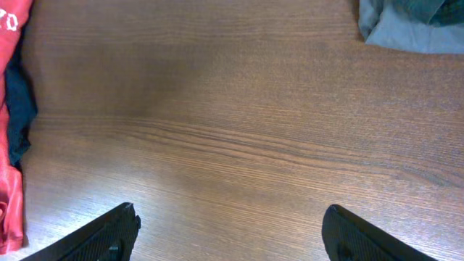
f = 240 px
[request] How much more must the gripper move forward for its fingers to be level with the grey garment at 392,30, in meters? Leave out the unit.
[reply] 0.220
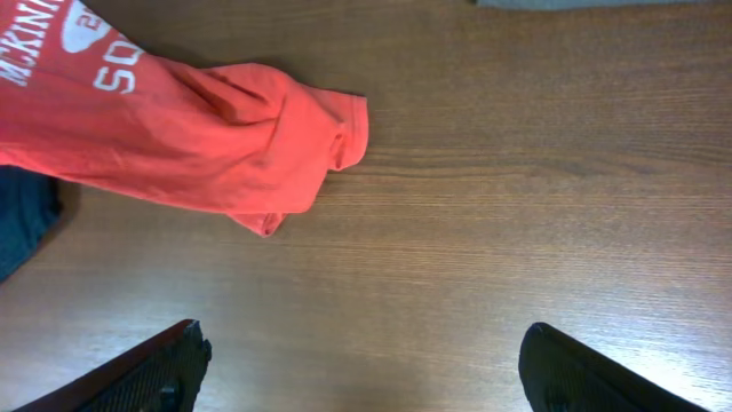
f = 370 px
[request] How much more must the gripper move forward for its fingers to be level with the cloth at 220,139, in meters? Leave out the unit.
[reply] 0.316
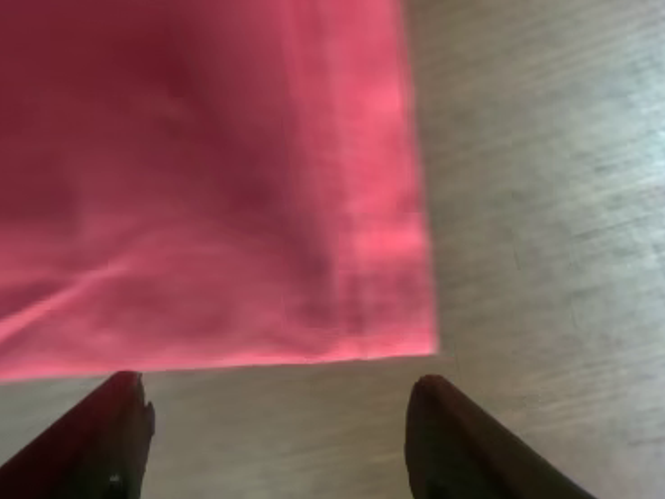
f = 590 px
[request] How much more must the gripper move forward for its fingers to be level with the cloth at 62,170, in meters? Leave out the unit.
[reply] 0.035
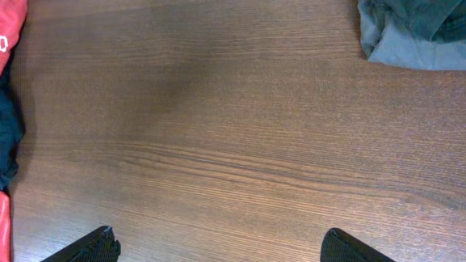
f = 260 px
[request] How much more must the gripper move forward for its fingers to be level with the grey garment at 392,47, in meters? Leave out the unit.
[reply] 0.239
